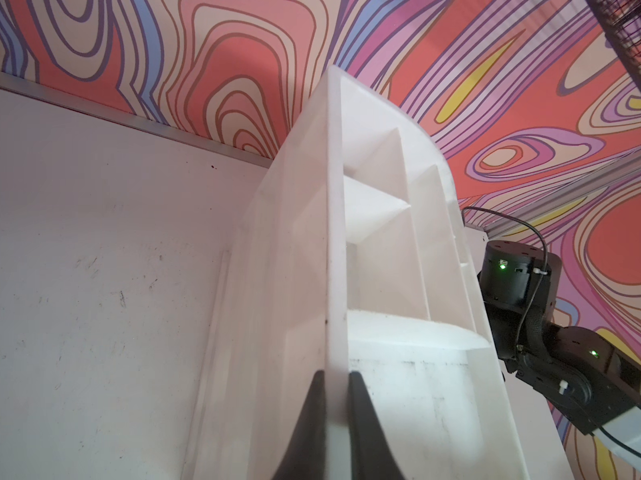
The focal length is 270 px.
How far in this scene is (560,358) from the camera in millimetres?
256

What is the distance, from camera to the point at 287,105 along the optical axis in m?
0.399

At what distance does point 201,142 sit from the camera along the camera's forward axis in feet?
1.397

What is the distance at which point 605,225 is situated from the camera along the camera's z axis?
57.3cm

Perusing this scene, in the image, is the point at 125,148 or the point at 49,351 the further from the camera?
the point at 125,148

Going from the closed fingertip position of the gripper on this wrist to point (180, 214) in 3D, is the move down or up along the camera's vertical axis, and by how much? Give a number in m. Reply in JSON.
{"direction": "up", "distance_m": 0.079}

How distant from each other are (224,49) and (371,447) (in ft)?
1.299

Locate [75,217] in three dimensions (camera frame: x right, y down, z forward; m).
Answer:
(-0.256, -0.023, 0.298)

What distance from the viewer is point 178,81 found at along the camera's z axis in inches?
14.10

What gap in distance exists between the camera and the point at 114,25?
303 mm

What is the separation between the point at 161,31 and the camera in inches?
12.19

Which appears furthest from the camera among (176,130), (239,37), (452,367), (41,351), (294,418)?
(176,130)

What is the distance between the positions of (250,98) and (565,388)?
485 millimetres

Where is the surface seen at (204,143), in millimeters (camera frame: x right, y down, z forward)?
(-178, -142, 426)

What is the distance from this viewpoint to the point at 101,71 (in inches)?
13.43

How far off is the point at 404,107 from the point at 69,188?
0.444 metres

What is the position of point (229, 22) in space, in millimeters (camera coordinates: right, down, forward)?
(-102, -232, 308)

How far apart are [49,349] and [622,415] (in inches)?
20.03

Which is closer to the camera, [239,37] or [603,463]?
[239,37]

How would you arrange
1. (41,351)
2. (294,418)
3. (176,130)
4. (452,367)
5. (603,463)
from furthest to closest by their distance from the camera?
(603,463) > (176,130) > (41,351) > (452,367) > (294,418)

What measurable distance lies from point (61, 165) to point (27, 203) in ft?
0.167

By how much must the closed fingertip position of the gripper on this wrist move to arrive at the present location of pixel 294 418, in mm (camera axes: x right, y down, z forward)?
(-16, 17, 12)

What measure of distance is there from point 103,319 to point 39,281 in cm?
6.2

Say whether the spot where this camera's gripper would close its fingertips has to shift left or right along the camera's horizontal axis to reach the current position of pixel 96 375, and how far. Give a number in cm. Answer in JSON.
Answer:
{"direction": "left", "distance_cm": 20.9}

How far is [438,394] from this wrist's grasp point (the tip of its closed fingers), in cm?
13.6

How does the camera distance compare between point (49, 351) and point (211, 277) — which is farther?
point (211, 277)

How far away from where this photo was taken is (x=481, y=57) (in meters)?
0.357
